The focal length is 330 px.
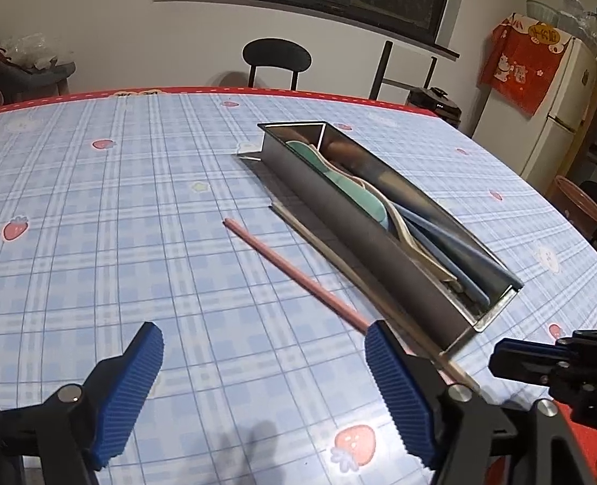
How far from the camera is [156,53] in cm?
101.3

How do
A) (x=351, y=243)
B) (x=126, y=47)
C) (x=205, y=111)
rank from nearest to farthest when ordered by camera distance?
(x=351, y=243)
(x=205, y=111)
(x=126, y=47)

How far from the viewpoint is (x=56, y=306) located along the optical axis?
0.549ft

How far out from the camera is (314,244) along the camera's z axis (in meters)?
0.27

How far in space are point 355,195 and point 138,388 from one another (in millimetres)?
219

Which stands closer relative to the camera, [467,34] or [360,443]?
[360,443]

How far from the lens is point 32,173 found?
257 mm

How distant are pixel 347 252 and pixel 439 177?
0.26 m

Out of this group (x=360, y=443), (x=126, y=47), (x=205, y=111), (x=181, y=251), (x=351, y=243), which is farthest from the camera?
(x=126, y=47)

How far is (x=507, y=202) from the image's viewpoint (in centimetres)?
46.5

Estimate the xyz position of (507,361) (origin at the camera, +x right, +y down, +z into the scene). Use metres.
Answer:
(0.129, 0.071, 0.164)

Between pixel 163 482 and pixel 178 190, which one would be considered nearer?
pixel 163 482

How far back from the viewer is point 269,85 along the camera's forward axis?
1269 millimetres

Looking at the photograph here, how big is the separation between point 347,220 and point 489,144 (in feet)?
6.40

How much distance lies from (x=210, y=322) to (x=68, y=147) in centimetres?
28.6

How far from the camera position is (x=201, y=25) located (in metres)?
1.02

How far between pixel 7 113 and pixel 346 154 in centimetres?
53.0

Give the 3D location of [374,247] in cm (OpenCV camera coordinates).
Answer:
(5.8, 0.4, 25.1)

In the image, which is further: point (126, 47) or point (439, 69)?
point (439, 69)

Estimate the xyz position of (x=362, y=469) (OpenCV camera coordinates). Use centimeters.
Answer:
(3.7, 11.9, 14.3)

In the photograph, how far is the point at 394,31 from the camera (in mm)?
1332

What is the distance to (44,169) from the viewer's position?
267 millimetres

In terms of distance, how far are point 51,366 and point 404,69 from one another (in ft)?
5.97
